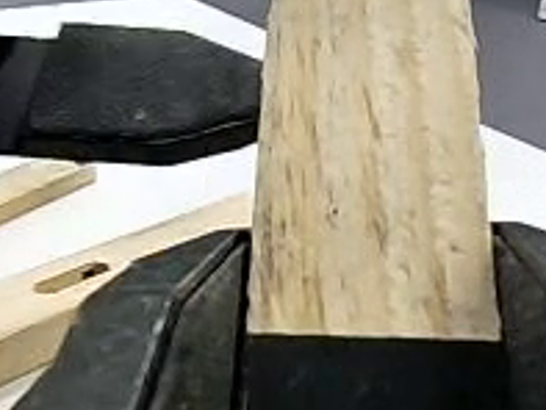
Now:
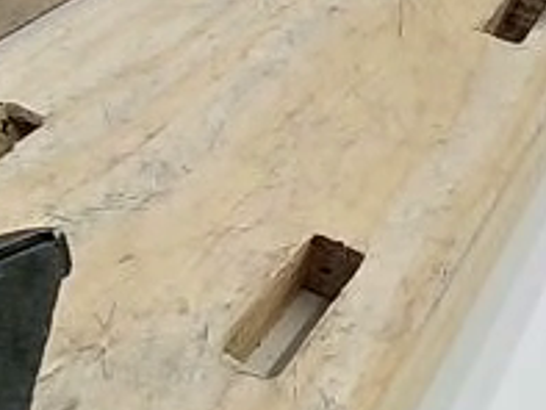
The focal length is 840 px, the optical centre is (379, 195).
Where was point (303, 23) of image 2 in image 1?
out of view
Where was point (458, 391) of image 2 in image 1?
out of view
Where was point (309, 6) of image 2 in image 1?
out of view
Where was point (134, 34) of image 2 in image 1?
out of view
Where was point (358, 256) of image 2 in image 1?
out of view
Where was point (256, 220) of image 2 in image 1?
out of view
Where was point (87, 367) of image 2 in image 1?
out of view
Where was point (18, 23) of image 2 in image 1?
out of view
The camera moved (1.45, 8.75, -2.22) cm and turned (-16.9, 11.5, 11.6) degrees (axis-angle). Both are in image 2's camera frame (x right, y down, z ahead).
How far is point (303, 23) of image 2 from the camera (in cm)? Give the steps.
In image 1: out of view, so can't triangulate
Depth ≈ 25.7 cm
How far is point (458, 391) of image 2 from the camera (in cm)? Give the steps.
In image 1: out of view, so can't triangulate
Depth ≈ 19.0 cm
